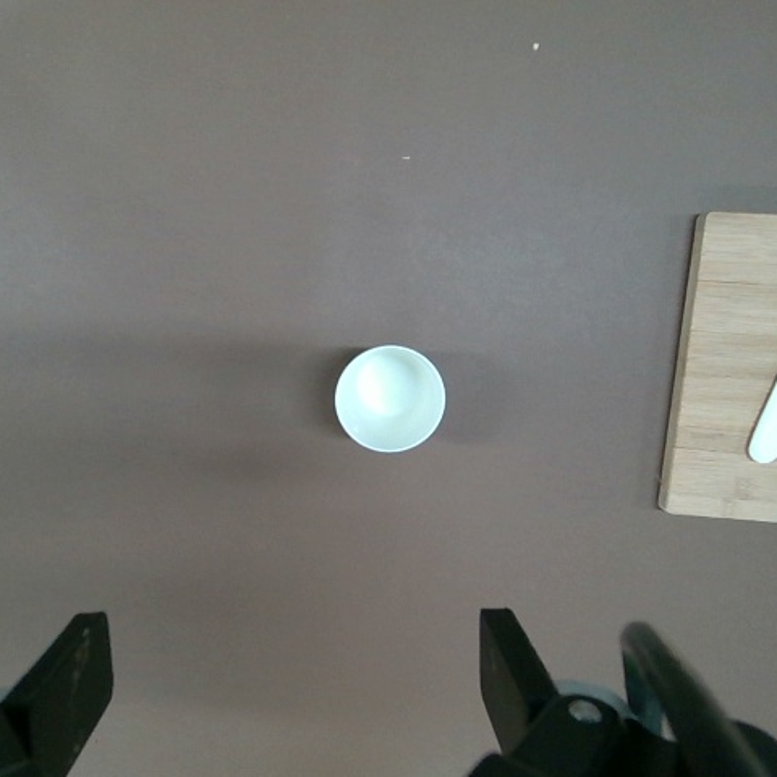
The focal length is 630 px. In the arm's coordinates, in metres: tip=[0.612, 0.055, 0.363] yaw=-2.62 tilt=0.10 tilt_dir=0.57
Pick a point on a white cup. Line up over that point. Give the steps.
White cup: pixel (390, 397)
Going straight down, the gripper lands at: (355, 421)
Offset right in the picture: about 0.026 m
Offset up in the picture: about 0.011 m
Picture right, in the arm's axes = (cos(yaw), sin(yaw)) = (cos(-2.62), sin(-2.62)) = (-0.867, -0.498)
Picture up, in the arm's axes = (-sin(yaw), cos(yaw)) = (0.498, -0.867)
Move = offset right * picture right + offset up * picture up = 0.026 * (-0.867, -0.498) + 0.011 * (0.498, -0.867) = (-0.017, -0.022) m
Target = tip + move = (0.612, 0.055) + (-0.017, -0.022) = (0.595, 0.033) m
Distance to move = sqrt((-0.017)^2 + (-0.022)^2) = 0.028 m
Lined up to begin with (within 0.02 m)? 0.028 >= 0.02, so no
